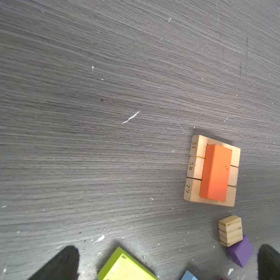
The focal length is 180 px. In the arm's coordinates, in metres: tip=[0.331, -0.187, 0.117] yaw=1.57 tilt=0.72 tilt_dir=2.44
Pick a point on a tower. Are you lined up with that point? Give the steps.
Tower: at (193, 167)
Spot straight below the gripper: (111, 213)
Error right in the picture ≈ 0.094 m
Error up in the picture ≈ 0.041 m
Picture right, in the arm's axes = (cos(yaw), sin(yaw)) = (cos(1.57), sin(1.57)) = (0.001, 1.000)
Picture up, in the arm's axes = (-sin(yaw), cos(yaw)) = (-1.000, 0.001)
Move = error right × picture right + error up × picture up = 0.094 × (0.001, 1.000) + 0.041 × (-1.000, 0.001) = (-0.041, 0.094) m
Target = tip + move = (0.331, -0.187) + (-0.041, 0.094) = (0.290, -0.093) m
Distance to move = √((-0.041)² + 0.094²) = 0.103 m
Lined up (within 0.02 m)? 0.103 ≥ 0.02, so no
